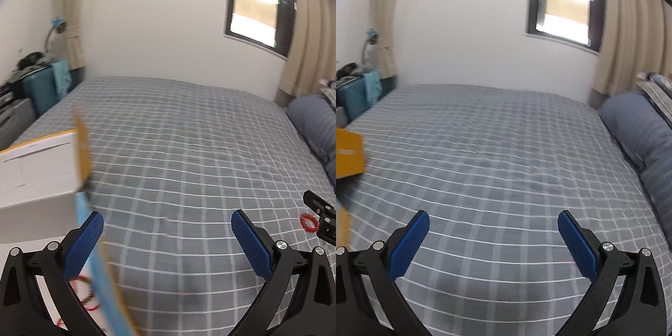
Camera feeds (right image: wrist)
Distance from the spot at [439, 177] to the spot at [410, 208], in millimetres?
Around 119 millimetres.

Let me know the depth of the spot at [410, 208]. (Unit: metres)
Looks like 0.299 metres.

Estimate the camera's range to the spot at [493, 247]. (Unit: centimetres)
Maybe 26.3 centimetres.

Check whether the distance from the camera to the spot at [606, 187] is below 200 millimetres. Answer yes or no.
no

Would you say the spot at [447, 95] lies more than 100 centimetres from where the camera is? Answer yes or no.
no

